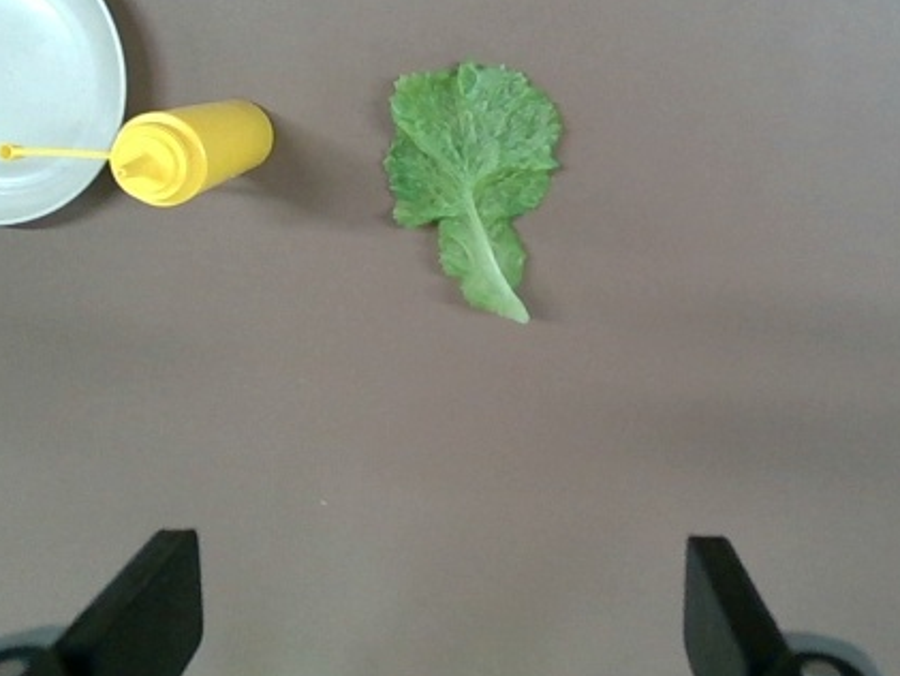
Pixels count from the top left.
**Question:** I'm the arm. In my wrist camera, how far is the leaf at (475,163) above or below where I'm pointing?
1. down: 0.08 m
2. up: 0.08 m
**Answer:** 2

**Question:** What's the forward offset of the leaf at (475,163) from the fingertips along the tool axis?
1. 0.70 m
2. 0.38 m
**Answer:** 2

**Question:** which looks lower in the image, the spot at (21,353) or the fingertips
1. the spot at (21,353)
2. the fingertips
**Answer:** 2

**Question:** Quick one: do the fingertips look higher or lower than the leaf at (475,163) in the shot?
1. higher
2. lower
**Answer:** 2

